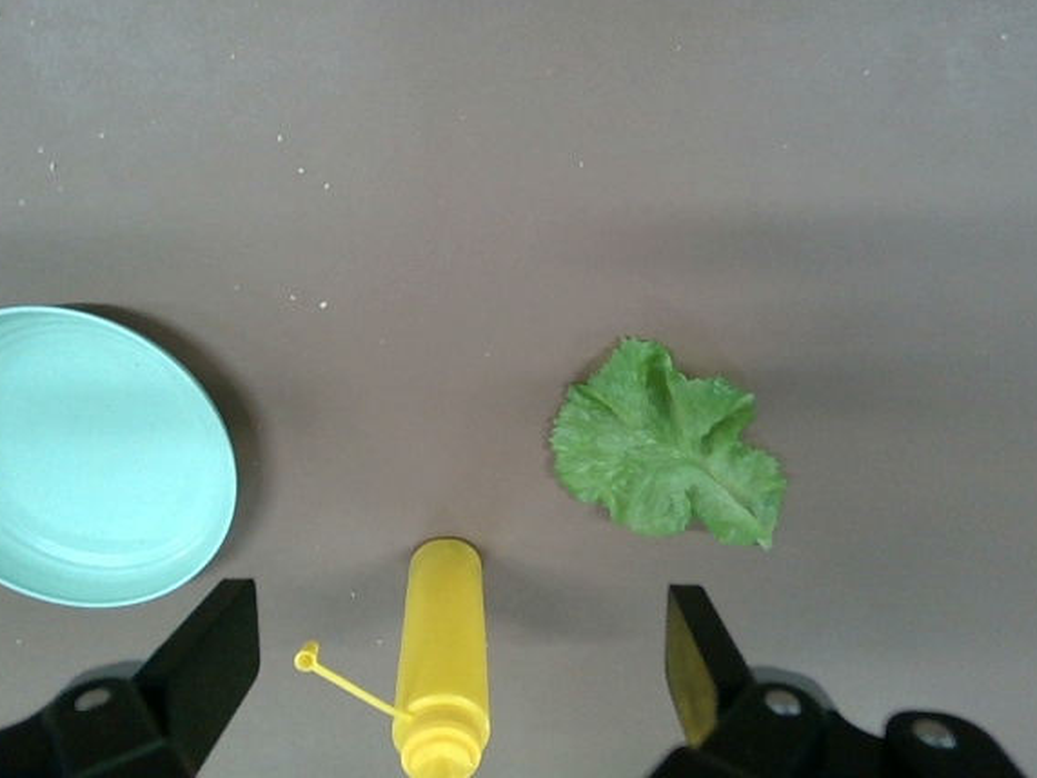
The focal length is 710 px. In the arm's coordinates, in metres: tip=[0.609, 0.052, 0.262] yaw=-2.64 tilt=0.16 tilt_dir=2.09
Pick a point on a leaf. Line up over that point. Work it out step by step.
Leaf: pixel (645, 437)
Where the gripper would land: (490, 323)
Error right in the picture ~ 0.094 m
Error up in the picture ~ -0.071 m
Picture right, in the arm's axes = (cos(yaw), sin(yaw)) = (cos(-2.64), sin(-2.64)) = (-0.877, -0.481)
Picture up, in the arm's axes = (-sin(yaw), cos(yaw)) = (0.481, -0.877)
Move = error right * picture right + error up * picture up = 0.094 * (-0.877, -0.481) + (-0.071) * (0.481, -0.877) = (-0.117, 0.017) m
Target = tip + move = (0.609, 0.052) + (-0.117, 0.017) = (0.492, 0.069) m
Distance to move = sqrt((-0.117)**2 + 0.017**2) = 0.118 m
Lined up before moving (within 0.02 m)? 0.118 >= 0.02, so no
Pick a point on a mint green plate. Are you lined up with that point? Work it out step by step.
Mint green plate: pixel (84, 460)
Where the gripper would land: (490, 323)
Error right in the picture ~ -0.257 m
Error up in the picture ~ -0.084 m
Picture right, in the arm's axes = (cos(yaw), sin(yaw)) = (cos(-2.64), sin(-2.64)) = (-0.877, -0.481)
Picture up, in the arm's axes = (-sin(yaw), cos(yaw)) = (0.481, -0.877)
Move = error right * picture right + error up * picture up = -0.257 * (-0.877, -0.481) + (-0.084) * (0.481, -0.877) = (0.185, 0.197) m
Target = tip + move = (0.609, 0.052) + (0.185, 0.197) = (0.794, 0.249) m
Distance to move = sqrt(0.185**2 + 0.197**2) = 0.270 m
Lined up (within 0.02 m)? 0.270 >= 0.02, so no
